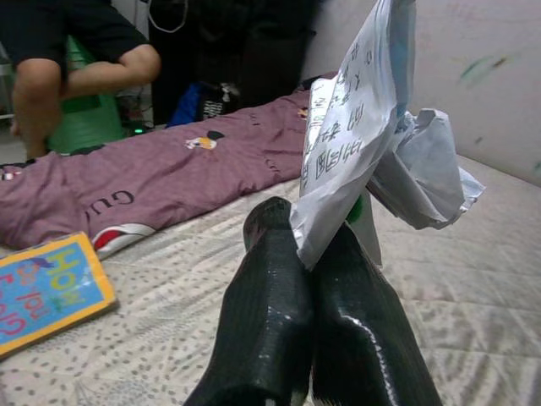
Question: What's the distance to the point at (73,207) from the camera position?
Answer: Approx. 23.4 inches.

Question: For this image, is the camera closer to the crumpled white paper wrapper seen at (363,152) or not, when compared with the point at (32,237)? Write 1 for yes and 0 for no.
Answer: 1

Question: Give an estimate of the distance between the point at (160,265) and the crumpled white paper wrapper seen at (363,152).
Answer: Approx. 22.2 inches.

